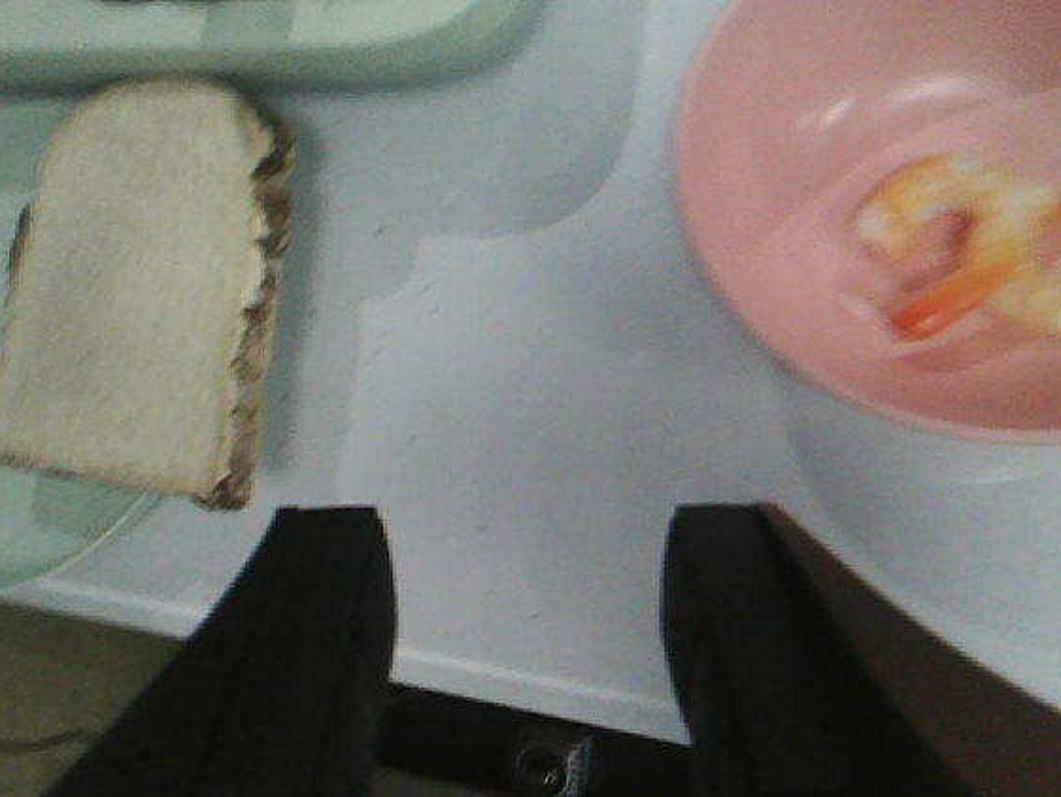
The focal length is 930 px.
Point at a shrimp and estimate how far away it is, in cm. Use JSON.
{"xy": [1012, 210], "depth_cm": 23.5}
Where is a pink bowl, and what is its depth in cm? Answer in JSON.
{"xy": [924, 25], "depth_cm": 24.8}
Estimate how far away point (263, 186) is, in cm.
29.2
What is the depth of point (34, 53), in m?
0.31
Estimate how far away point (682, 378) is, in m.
0.27
